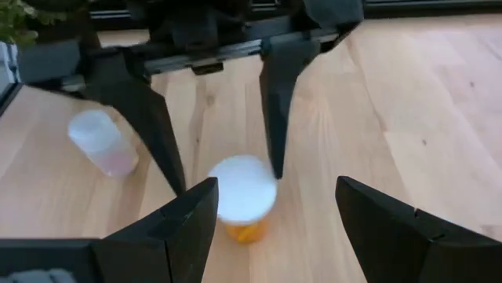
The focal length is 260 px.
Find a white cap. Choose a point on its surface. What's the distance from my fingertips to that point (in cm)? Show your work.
Where the fingertips would meet: at (276, 186), depth ≈ 10.9 cm
White cap: at (246, 180), depth ≈ 15.8 cm
Ahead = object depth - fingertip depth = 15.8 - 10.9 = 4.9 cm
Right of the fingertips ≈ -1.4 cm
Down from the fingertips ≈ 0.5 cm
Distance = √(ahead² + right² + down²) = √(4.9² + (-1.4)² + 0.5²) = 5.1 cm
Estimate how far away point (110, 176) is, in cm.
23.6
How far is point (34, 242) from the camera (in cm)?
3.6
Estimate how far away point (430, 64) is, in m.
0.317
